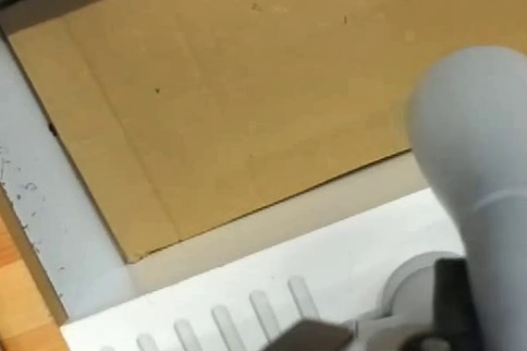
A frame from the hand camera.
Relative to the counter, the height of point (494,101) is 144 millimetres.
